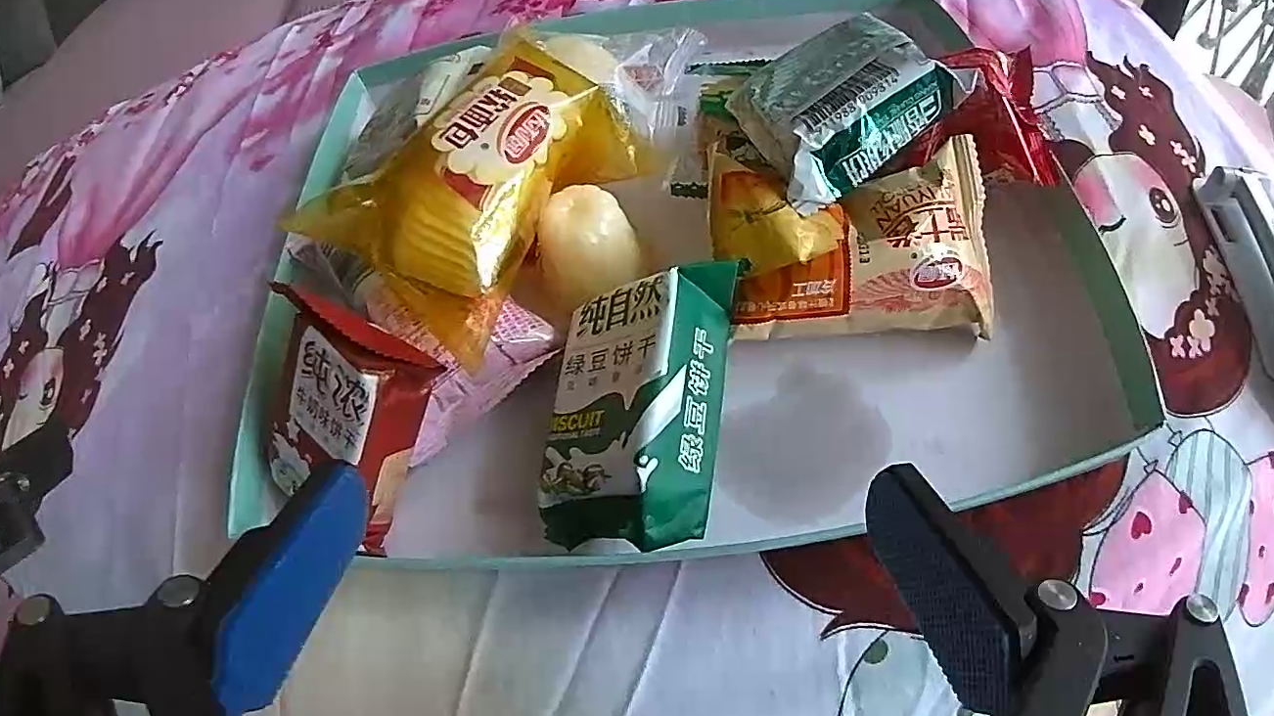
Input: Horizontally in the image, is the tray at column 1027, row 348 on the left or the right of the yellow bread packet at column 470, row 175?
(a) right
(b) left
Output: a
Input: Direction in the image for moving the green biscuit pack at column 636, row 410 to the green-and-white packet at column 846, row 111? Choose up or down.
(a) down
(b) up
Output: b
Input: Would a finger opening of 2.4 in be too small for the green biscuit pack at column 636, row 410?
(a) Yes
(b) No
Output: b
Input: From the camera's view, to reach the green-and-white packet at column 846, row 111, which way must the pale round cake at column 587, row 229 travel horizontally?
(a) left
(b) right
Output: b
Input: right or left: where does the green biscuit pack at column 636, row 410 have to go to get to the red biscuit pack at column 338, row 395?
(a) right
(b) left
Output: b
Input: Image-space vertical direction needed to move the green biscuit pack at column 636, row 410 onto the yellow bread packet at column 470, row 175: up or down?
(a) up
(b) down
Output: a
